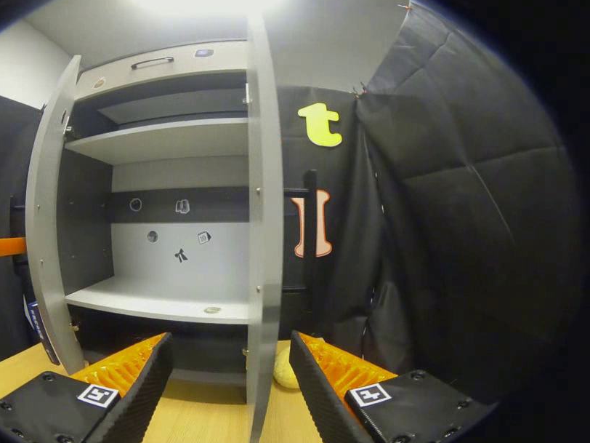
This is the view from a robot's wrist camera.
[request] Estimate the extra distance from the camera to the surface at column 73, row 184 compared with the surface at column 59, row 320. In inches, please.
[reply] 4.4
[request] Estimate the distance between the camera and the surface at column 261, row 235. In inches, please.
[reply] 7.0
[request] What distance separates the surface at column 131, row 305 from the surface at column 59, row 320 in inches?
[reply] 8.5
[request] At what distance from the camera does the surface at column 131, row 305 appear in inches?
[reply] 15.9
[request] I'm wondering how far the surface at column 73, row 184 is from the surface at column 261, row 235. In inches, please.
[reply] 23.9
